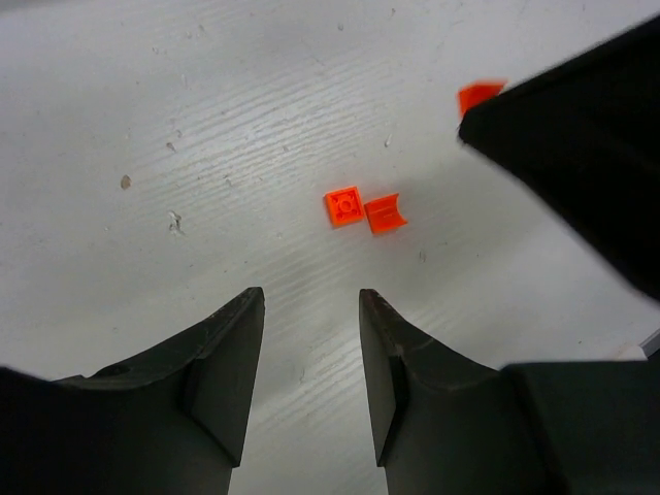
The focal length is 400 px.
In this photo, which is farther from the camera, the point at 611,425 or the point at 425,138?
the point at 425,138

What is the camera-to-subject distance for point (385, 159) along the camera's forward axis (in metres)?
0.20

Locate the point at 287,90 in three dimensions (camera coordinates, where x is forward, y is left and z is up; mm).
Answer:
(193, 22, 78)

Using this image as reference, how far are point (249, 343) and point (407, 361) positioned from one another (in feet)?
0.20

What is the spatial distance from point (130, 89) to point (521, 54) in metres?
0.21

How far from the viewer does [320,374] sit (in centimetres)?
19.0

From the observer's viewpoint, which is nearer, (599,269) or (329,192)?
(329,192)

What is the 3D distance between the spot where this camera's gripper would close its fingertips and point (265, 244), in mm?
48

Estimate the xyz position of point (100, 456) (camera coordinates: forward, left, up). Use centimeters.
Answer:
(5.0, 2.9, -2.5)

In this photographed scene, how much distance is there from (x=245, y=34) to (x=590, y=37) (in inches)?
8.48

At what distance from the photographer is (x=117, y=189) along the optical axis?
0.17m

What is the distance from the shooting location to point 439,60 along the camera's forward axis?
219 mm

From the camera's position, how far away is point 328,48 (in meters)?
0.20

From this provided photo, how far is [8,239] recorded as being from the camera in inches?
6.18

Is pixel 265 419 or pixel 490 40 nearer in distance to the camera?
pixel 265 419

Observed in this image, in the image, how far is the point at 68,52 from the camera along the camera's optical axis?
0.547 feet

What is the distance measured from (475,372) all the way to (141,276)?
5.71 inches

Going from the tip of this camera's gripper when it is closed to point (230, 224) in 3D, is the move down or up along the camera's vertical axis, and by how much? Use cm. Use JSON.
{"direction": "up", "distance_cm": 2.9}

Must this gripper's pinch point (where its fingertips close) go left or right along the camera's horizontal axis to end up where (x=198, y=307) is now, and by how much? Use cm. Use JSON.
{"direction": "left", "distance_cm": 5.3}

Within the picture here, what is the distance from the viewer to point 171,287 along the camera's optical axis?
6.81 inches

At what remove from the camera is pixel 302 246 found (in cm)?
19.1

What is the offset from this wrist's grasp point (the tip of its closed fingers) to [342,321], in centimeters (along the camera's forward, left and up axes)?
(4.5, -1.1, -1.6)

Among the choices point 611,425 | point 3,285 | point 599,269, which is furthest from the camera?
point 599,269

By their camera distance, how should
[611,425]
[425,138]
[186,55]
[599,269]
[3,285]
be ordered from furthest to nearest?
[599,269] > [425,138] > [186,55] > [3,285] > [611,425]

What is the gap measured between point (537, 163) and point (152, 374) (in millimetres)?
113

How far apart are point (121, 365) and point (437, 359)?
0.06 meters

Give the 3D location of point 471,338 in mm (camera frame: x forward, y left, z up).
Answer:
(214, -74, -45)
